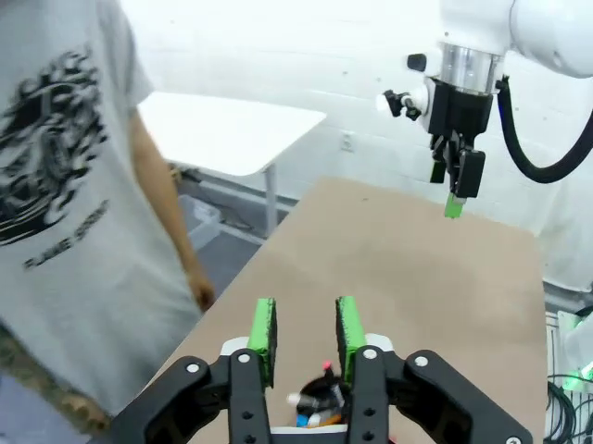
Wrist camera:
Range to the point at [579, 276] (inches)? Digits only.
58.2
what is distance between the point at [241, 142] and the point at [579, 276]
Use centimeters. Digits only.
200.2
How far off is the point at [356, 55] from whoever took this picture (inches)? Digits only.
58.7
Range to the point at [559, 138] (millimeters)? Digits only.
1214
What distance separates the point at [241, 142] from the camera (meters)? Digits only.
1.041
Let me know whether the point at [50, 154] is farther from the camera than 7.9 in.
Yes.
